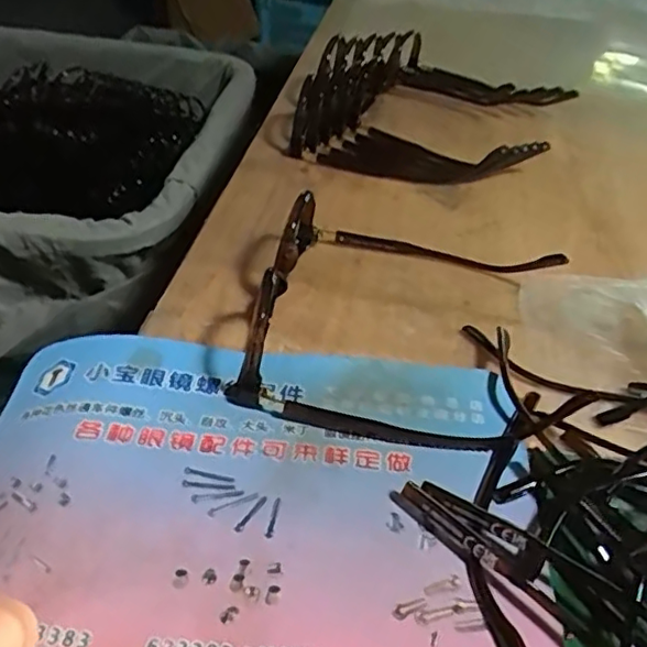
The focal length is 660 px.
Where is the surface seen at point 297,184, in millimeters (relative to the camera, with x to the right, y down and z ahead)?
(-18, -96, 456)

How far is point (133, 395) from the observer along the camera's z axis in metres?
0.299

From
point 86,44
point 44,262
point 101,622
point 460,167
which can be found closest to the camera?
point 101,622

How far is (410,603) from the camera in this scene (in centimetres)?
23.8

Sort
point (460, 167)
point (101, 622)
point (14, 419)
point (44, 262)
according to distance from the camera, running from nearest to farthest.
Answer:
point (101, 622) → point (14, 419) → point (460, 167) → point (44, 262)

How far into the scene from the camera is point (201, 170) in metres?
0.694

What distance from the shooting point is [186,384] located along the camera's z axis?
1.010 ft

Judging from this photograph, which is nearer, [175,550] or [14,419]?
[175,550]

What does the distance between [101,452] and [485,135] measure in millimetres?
405

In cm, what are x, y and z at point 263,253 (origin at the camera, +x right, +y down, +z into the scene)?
(-3.5, -4.1, 38.7)

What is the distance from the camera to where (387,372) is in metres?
0.317

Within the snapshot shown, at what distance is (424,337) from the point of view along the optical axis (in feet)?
1.142

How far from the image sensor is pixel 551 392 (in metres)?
0.324

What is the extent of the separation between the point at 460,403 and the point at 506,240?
0.462ft

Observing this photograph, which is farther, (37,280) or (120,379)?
(37,280)

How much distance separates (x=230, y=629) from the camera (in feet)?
0.742

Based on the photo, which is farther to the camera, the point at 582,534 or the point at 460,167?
the point at 460,167

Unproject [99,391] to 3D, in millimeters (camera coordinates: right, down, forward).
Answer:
(-102, 31, 301)

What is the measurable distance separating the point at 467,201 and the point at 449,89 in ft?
0.563

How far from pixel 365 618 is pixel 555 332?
19.2 cm

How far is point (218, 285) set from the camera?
367 millimetres

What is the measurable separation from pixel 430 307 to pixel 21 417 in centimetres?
21.3

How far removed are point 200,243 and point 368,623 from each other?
0.775 feet
